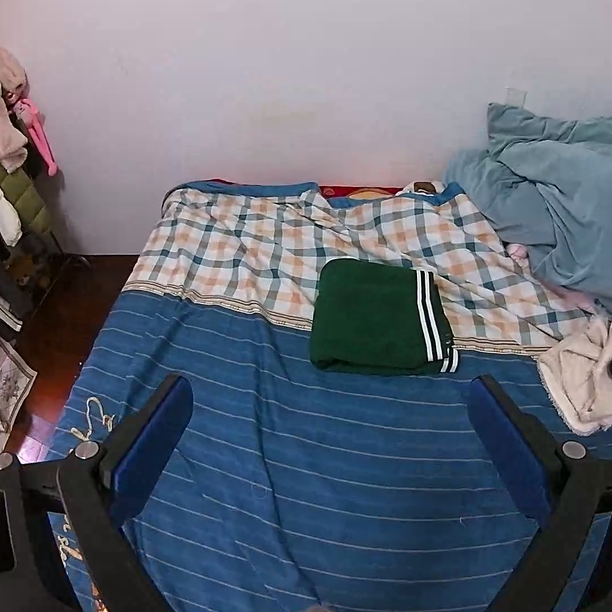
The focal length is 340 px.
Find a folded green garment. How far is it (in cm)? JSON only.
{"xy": [376, 326], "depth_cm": 72.2}
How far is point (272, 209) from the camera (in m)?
1.096
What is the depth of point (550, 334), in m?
0.728
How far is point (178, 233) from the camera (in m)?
1.000
